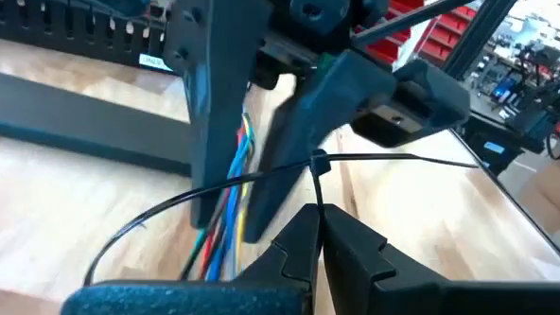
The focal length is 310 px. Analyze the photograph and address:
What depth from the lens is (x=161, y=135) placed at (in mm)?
202

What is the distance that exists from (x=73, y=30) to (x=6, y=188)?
17.1 centimetres

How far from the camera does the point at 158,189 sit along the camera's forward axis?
0.17 metres

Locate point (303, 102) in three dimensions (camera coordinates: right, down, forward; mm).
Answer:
(8, -20, 110)

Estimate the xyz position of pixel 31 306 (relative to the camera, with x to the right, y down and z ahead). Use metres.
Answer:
(-0.084, 0.050, 0.104)

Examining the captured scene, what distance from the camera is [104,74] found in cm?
25.5

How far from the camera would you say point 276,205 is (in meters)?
0.11

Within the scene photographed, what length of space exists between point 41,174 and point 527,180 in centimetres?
260.9

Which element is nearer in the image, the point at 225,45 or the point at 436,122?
the point at 225,45

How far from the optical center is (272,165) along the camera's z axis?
108mm

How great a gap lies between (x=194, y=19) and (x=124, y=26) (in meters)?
0.20

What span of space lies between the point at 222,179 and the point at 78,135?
12.0cm

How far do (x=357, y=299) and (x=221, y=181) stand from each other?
0.06 meters

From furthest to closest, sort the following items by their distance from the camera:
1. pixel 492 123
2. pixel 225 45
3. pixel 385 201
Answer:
1. pixel 492 123
2. pixel 385 201
3. pixel 225 45

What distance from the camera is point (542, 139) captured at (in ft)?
1.89

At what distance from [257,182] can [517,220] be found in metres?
0.34

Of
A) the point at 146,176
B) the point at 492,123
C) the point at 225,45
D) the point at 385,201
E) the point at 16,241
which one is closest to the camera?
the point at 225,45

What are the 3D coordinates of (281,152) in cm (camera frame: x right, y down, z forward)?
(0.1, -0.2, 10.7)

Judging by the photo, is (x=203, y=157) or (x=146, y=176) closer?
(x=203, y=157)

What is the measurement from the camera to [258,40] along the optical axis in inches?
4.02

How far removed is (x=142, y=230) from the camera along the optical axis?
0.14 metres

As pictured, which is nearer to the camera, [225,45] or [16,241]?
[225,45]

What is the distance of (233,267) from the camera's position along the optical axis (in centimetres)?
14.8
